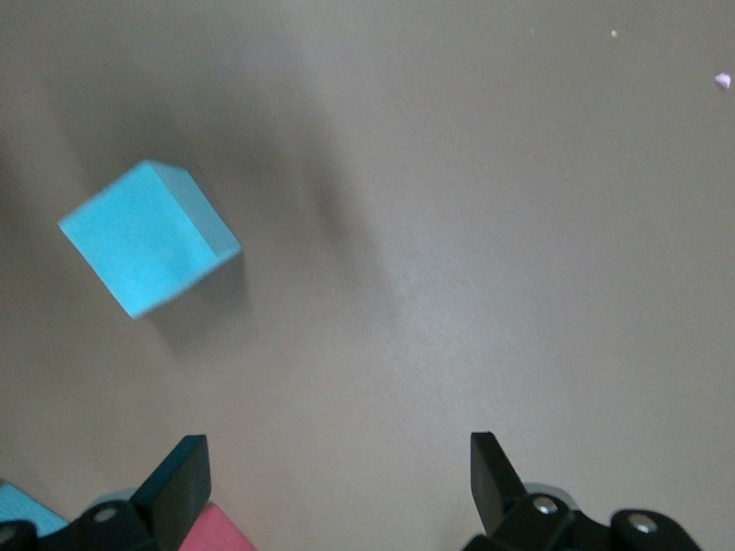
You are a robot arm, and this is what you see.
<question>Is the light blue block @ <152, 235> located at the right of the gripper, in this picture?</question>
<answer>no</answer>
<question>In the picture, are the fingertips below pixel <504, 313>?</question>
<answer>yes</answer>
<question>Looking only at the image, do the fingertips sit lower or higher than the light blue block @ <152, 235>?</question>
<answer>lower</answer>
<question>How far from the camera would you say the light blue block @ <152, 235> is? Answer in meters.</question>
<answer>0.233 metres</answer>
